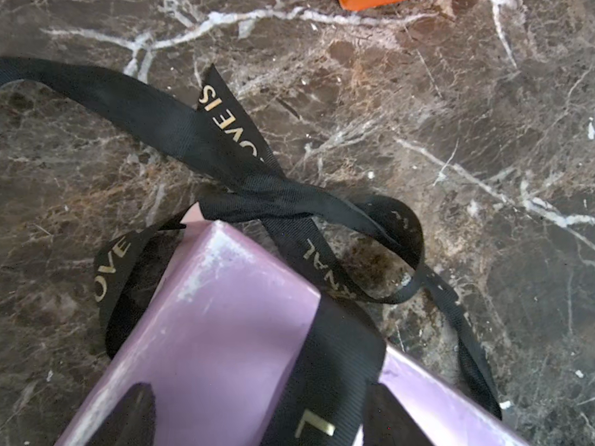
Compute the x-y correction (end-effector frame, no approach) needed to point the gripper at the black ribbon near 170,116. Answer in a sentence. You point straight at the black ribbon near 170,116 after moving 4.3 centimeters to the left and 4.0 centimeters up.
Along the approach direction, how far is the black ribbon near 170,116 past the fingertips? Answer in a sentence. The forward offset of the black ribbon near 170,116 from the gripper's fingertips along the tool axis is 11.8 centimeters.
